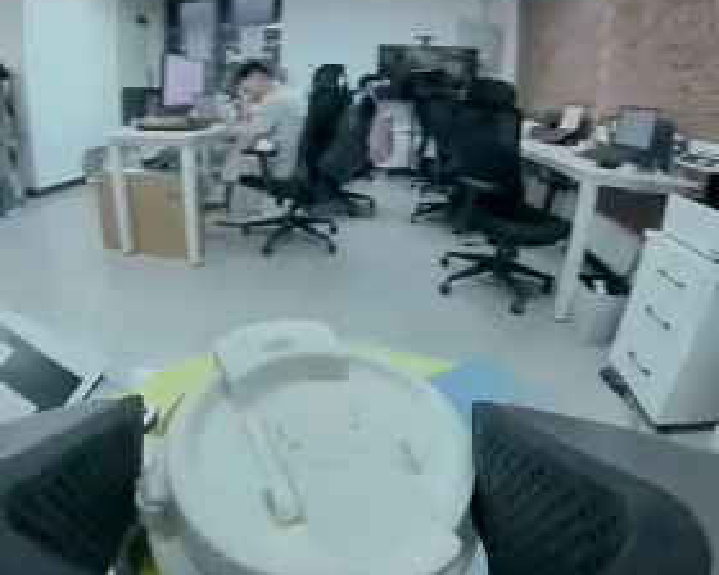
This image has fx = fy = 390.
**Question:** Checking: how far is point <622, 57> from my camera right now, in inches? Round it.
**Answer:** 81

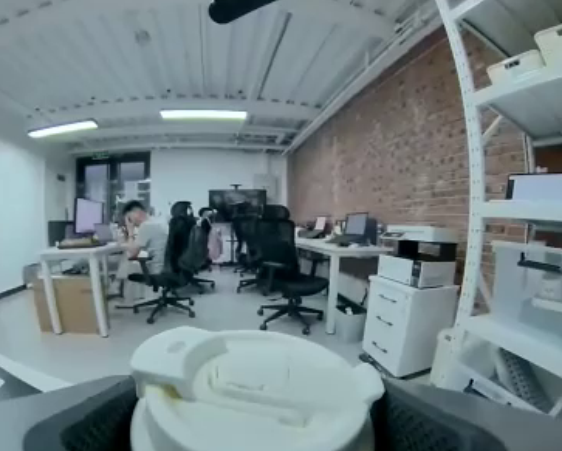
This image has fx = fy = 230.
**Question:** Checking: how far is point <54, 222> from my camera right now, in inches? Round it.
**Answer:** 64

